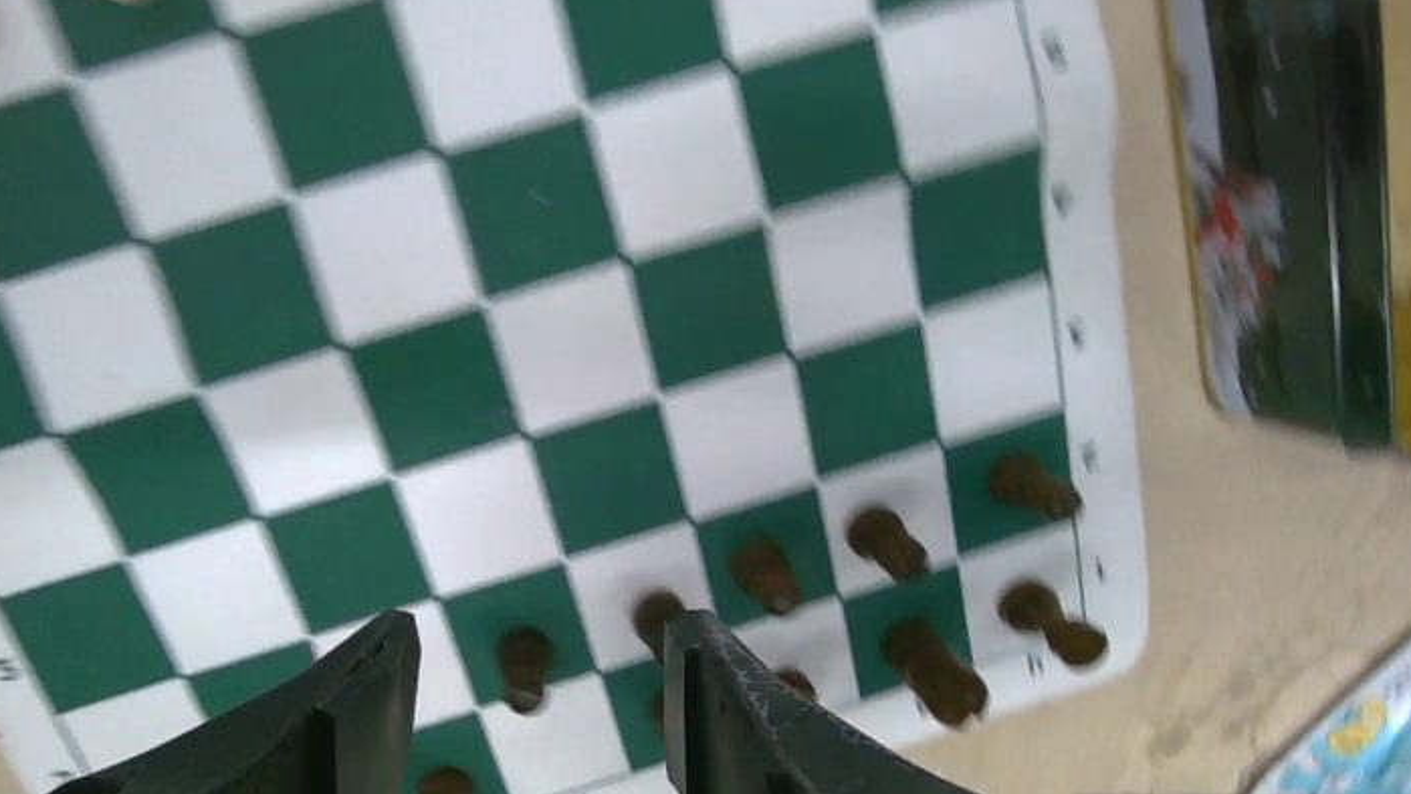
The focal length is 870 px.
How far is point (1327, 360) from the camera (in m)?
0.205
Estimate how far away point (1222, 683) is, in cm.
28.3
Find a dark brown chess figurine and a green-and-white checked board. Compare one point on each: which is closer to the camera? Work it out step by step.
Dark brown chess figurine: pixel (1028, 607), depth ≈ 25.3 cm
Green-and-white checked board: pixel (309, 308), depth ≈ 21.5 cm
Compare the depths: 21.5 < 25.3
Answer: green-and-white checked board
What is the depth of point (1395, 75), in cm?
17.6
